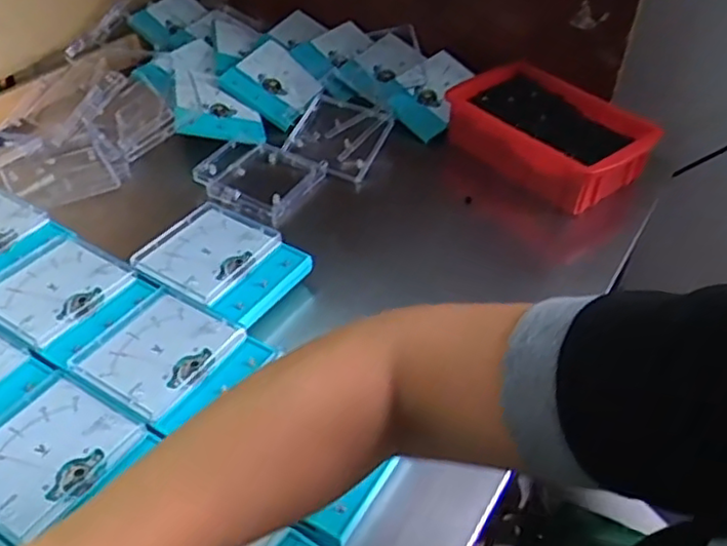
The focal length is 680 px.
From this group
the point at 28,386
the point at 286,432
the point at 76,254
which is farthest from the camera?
the point at 76,254

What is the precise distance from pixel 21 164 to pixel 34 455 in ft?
1.218

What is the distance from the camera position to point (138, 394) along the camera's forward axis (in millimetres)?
465

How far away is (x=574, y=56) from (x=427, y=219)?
264 mm

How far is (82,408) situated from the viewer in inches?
17.95

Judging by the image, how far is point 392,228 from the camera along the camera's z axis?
704 millimetres

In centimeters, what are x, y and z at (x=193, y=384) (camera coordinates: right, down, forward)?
(-11.9, 7.8, 47.8)

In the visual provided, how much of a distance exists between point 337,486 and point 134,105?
1.901 ft

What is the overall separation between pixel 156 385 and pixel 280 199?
26.2 centimetres

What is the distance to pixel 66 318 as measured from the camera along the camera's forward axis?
51.5 cm

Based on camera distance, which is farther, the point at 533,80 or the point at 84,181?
the point at 533,80

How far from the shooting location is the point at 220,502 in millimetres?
291

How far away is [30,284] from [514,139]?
0.464 metres

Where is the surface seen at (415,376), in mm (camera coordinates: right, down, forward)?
(25, 48, 320)

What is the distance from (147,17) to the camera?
2.775 ft

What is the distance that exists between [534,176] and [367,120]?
0.197 meters

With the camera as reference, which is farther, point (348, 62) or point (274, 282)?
point (348, 62)

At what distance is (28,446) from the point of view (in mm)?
436

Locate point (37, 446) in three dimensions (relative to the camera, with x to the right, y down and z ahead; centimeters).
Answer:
(-20.8, 11.1, 43.5)

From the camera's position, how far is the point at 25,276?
545mm

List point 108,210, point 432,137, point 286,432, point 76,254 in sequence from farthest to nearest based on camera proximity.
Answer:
point 432,137, point 108,210, point 76,254, point 286,432

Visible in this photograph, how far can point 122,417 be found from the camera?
0.452 m

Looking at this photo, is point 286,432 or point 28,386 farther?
point 28,386
